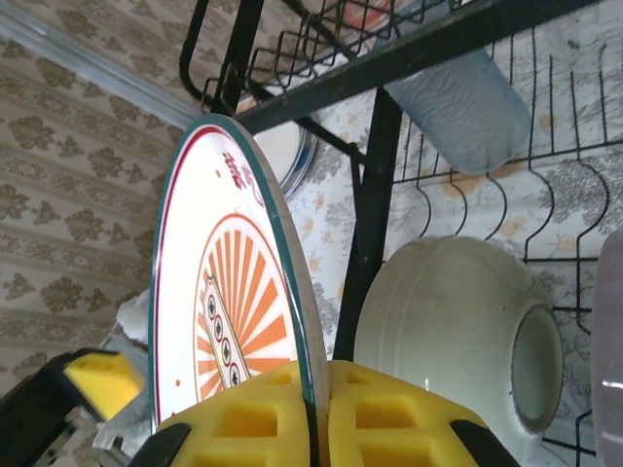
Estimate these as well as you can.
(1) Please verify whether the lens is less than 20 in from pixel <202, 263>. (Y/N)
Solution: Y
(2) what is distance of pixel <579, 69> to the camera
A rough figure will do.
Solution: Approx. 13 in
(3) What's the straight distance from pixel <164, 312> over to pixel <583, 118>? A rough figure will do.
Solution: Approx. 14 in
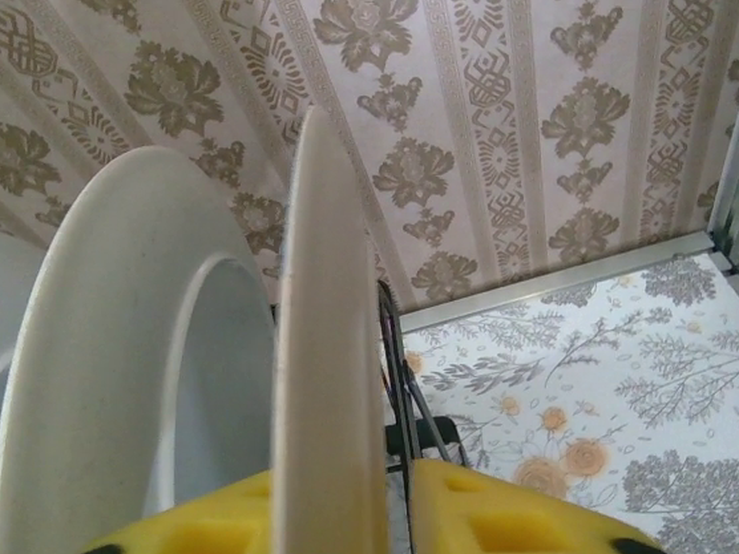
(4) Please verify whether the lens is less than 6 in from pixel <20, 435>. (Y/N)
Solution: Y
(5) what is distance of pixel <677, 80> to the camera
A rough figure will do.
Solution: Approx. 16 in
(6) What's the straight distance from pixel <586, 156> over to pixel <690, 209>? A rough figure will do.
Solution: Approx. 6 in
